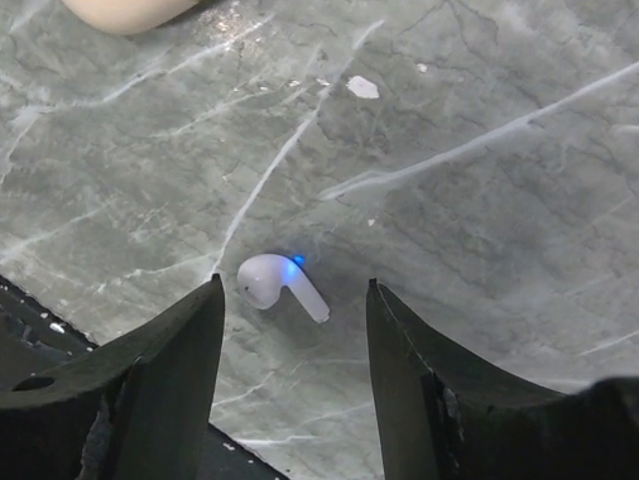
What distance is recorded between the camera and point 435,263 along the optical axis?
148 mm

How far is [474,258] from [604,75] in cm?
5.7

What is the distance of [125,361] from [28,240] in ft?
0.34

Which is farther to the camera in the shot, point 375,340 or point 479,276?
point 479,276

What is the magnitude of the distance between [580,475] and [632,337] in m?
0.14

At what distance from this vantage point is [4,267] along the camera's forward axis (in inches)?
6.81

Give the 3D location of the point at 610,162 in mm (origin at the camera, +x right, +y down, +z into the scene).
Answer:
(75, -20, 128)

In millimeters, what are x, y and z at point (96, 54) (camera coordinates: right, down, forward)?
(-61, -51, 133)

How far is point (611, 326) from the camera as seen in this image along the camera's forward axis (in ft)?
0.49

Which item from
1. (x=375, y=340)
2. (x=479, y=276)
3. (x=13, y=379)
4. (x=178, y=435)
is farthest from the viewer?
(x=13, y=379)

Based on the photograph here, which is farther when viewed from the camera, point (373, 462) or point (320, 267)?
point (373, 462)

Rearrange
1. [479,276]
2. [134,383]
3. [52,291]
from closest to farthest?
[134,383] → [479,276] → [52,291]

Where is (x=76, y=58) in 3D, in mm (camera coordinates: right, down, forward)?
(-67, -50, 135)

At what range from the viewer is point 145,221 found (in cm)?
15.6

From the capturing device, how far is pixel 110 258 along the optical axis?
0.539ft

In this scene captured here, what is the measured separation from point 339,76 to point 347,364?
0.10m

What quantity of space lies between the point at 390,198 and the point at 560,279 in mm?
55

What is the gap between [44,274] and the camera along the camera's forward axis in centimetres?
17.2

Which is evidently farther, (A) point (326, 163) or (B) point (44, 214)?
(B) point (44, 214)

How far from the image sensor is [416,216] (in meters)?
0.14

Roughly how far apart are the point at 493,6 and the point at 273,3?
0.05 m

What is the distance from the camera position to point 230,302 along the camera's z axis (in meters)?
0.17

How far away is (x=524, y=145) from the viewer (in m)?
0.13
